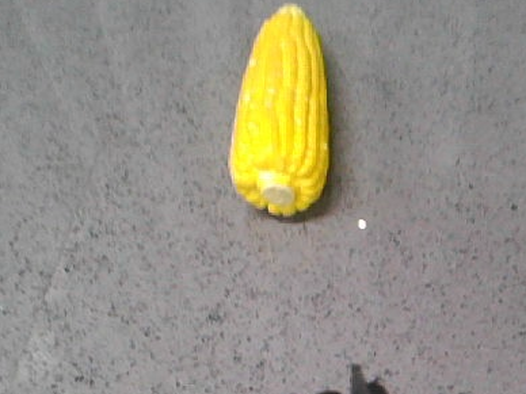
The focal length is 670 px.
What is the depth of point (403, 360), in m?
0.301
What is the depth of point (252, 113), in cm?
34.7
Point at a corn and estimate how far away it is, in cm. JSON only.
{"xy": [278, 164], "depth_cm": 32.8}
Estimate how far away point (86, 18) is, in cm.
48.9
